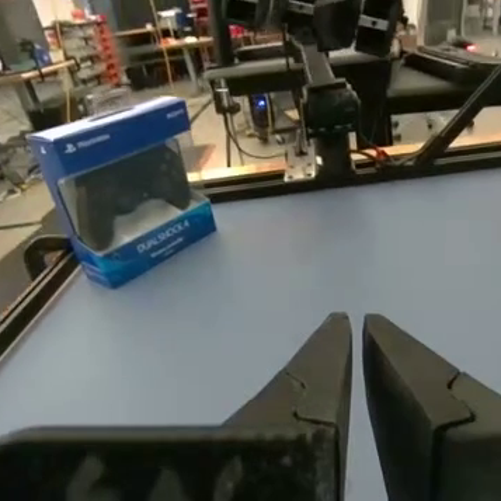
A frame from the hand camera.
The true width of the blue box is 17.2 centimeters.
Measured from the camera, the blue box is 60.3 centimeters away.
